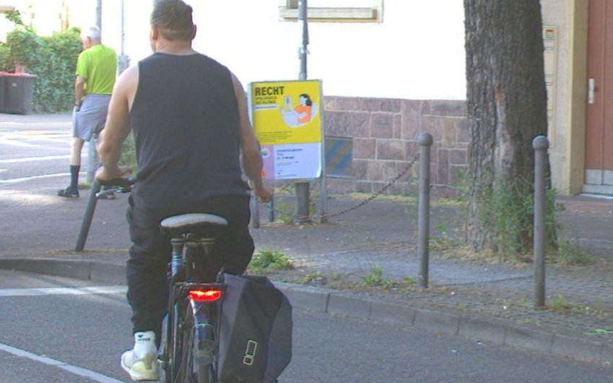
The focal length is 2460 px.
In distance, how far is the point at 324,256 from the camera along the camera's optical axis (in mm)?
18682

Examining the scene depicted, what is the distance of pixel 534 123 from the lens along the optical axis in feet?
58.3

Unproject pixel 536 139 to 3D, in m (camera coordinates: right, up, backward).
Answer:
(1.67, 0.38, -17.82)

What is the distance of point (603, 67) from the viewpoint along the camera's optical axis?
23.2 m

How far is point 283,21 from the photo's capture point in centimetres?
2560

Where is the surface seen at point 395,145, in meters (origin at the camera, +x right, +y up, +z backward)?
(0.88, 0.45, -24.31)

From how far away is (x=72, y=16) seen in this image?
74.6m

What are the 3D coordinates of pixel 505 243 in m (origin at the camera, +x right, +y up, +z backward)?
(1.44, -0.38, -17.83)

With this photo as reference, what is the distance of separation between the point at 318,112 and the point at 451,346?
7.51m

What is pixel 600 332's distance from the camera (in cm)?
1407

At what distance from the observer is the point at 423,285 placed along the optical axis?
16.5 meters

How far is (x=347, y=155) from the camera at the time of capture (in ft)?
83.2

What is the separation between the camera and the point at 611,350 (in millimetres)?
13435

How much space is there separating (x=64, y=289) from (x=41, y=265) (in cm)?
208
